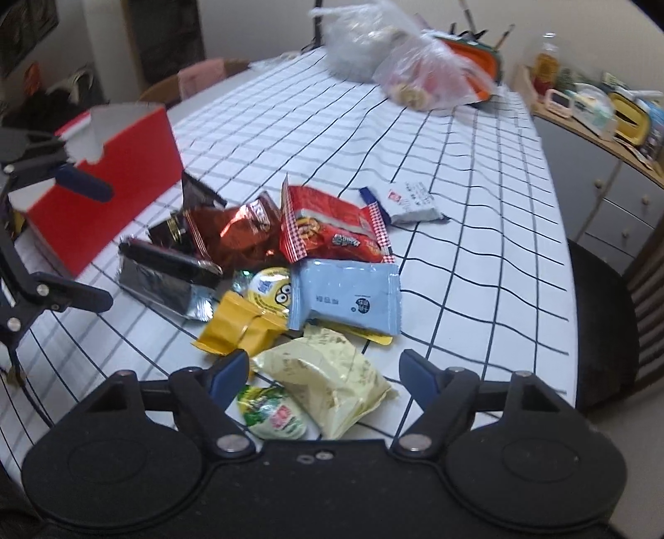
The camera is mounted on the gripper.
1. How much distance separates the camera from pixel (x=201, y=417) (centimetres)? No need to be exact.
Around 6 centimetres
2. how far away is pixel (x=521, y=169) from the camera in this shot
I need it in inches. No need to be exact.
Around 15 inches
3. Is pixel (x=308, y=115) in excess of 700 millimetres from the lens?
No
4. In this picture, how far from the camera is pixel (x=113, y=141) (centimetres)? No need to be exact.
Around 25 centimetres
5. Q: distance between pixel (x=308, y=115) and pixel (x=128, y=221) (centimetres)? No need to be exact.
Around 34 centimetres
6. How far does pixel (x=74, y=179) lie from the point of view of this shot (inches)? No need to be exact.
Around 6 inches
